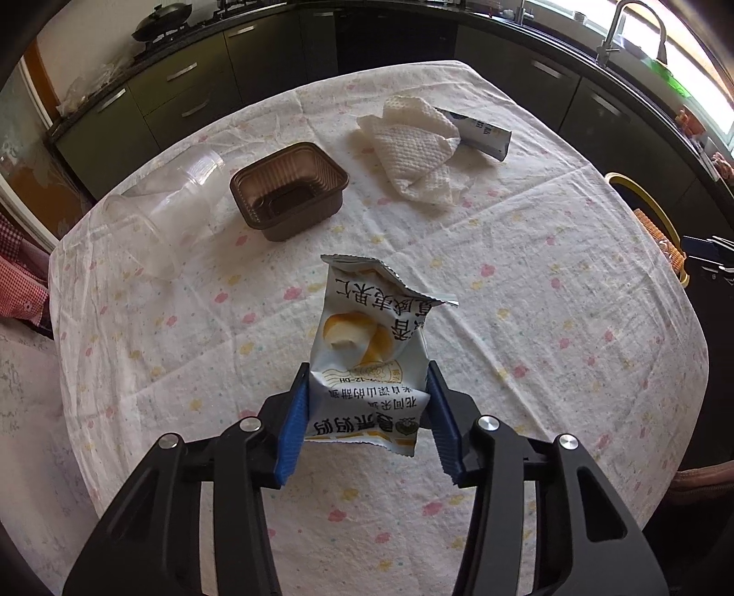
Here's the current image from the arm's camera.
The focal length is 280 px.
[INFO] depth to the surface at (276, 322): 150 millimeters
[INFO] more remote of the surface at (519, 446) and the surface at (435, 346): The surface at (435, 346)
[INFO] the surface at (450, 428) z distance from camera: 76 millimeters
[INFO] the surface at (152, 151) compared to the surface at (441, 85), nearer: The surface at (441, 85)
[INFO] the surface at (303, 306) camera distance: 154 millimeters
